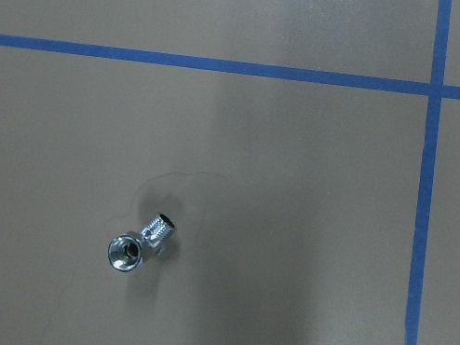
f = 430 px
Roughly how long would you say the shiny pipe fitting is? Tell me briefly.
At its longest, the shiny pipe fitting measures roughly 4.9 centimetres.
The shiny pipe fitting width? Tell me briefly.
The width of the shiny pipe fitting is 2.1 centimetres.
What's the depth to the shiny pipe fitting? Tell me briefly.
In camera coordinates, the shiny pipe fitting has a depth of 31.0 centimetres.
